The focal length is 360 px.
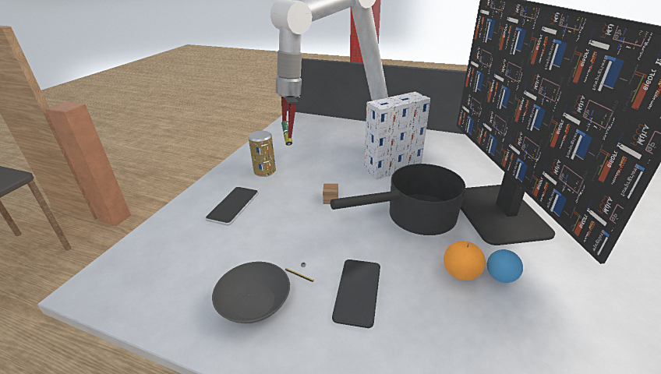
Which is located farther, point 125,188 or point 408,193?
point 125,188

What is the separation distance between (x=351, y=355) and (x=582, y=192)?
48.1 cm

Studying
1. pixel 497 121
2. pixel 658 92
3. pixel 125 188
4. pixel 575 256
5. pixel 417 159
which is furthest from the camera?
pixel 125 188

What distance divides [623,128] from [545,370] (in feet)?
1.264

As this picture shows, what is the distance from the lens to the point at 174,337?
24.40 inches

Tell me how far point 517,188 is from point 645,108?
0.341m

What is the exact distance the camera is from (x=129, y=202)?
2.267m

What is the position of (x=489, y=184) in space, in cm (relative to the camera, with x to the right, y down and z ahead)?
(44.4, -0.8, 100.0)

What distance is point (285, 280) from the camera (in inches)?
26.82

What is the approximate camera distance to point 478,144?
3.114ft

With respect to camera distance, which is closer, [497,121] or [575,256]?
[575,256]

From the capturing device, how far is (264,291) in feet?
2.279

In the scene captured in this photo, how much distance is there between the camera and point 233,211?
35.65 inches

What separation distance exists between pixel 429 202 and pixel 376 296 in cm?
23.4

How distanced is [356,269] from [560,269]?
1.362ft

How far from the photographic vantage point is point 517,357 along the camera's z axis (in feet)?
1.895

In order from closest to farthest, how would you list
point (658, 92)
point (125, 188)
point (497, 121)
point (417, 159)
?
1. point (658, 92)
2. point (497, 121)
3. point (417, 159)
4. point (125, 188)

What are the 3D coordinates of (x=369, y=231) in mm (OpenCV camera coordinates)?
(93, 104, 845)

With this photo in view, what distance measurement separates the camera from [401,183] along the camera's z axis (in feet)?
3.032

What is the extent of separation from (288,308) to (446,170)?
0.506m

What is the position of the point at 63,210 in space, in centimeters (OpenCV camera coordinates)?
(-163.8, 14.6, 220.4)

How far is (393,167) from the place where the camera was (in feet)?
3.406
